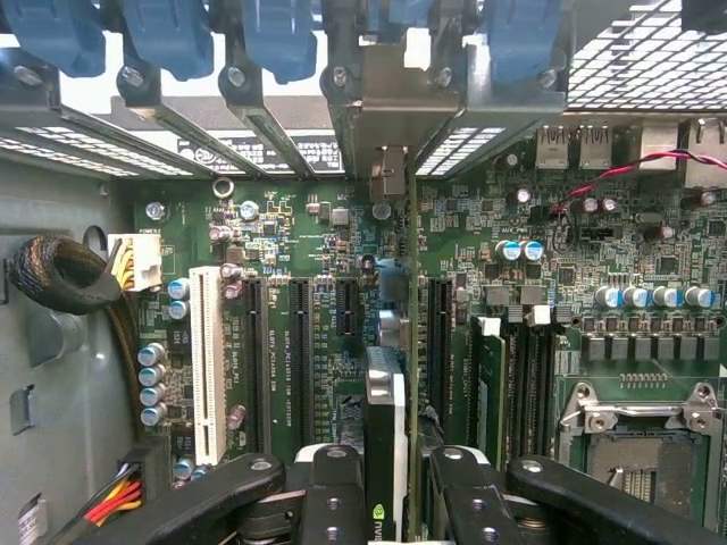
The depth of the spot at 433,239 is 19.9 cm.
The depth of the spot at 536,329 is 19.0 cm.
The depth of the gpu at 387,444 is 12.9 cm.
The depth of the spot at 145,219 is 19.8 cm.
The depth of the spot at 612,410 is 20.0 cm.
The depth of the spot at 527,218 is 19.8 cm.
